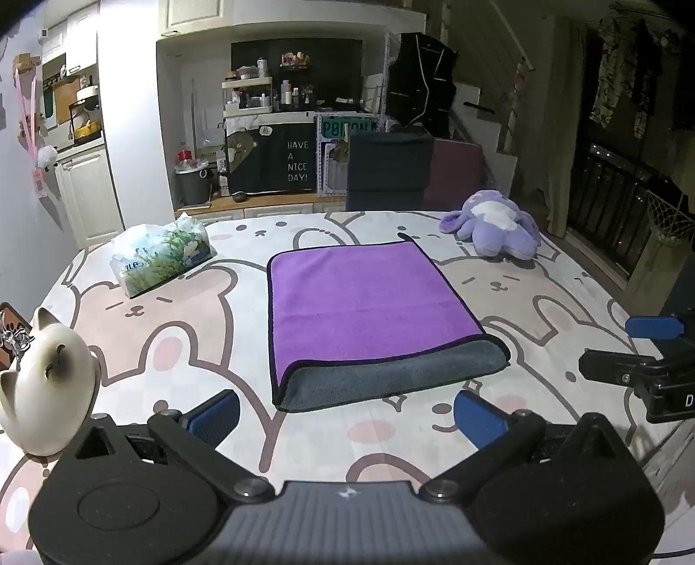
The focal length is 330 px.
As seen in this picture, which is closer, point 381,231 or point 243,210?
point 381,231

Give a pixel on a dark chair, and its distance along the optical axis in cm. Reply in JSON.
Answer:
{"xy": [388, 172], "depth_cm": 127.8}

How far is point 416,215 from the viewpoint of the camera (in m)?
0.750

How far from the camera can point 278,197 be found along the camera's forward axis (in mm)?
2140

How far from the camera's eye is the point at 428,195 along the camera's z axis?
1.993 meters

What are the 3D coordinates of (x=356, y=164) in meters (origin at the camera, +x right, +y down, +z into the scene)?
(0.041, -0.620, 1.218)

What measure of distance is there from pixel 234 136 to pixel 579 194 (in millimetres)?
3040

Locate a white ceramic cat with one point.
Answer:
[47, 378]

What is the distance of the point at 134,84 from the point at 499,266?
7.355 ft

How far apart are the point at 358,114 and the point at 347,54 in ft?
1.987

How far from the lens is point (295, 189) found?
214.9 cm

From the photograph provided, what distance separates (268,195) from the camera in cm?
215.3

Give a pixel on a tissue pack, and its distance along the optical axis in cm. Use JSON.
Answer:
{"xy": [160, 257], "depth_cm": 47.2}

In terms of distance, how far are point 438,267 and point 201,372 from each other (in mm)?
427

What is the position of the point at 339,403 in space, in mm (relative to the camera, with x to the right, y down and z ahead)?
(-8, 94, 348)

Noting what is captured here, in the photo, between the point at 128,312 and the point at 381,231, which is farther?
the point at 381,231

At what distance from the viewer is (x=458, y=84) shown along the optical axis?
1.698 meters

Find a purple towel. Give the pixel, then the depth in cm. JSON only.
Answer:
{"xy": [369, 300], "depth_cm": 48.2}

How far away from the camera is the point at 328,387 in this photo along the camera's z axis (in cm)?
34.7

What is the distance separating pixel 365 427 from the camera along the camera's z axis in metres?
0.327

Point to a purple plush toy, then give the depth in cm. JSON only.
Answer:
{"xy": [495, 230], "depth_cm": 58.6}

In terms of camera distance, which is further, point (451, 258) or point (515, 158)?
point (515, 158)
